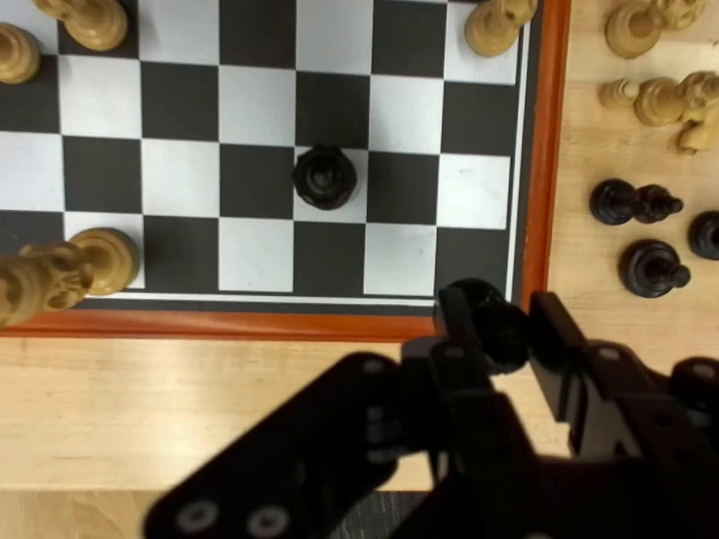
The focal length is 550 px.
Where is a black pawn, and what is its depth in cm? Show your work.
Pixel: (653, 272)
Edge pixels: (641, 241), (663, 294)
Apparent size = √((663 - 641)² + (294 - 241)²) = 57 px
True size ≈ 3.5 cm
Depth = focal length × true size / apparent size = 550 × 3.5 / 57 = 33.8 cm
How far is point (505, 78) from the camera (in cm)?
30.4
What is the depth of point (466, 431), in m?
0.092
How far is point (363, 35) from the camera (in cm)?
29.3
